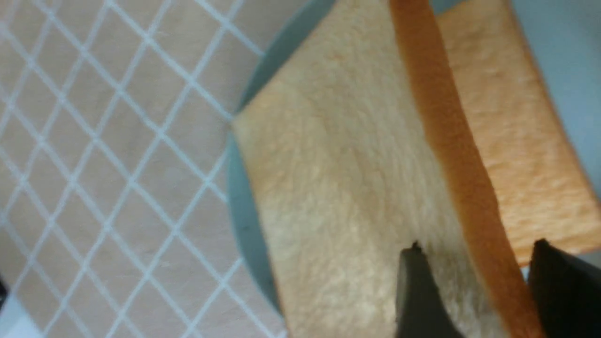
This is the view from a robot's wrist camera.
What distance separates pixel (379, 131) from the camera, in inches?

approximately 5.4 in

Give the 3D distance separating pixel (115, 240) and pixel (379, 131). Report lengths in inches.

approximately 9.5 in

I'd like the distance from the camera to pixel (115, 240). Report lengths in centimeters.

approximately 30.5 cm

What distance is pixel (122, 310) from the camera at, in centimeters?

approximately 30.4 cm

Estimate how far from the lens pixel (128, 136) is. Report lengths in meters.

approximately 0.295 m

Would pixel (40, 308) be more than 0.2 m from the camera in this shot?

yes

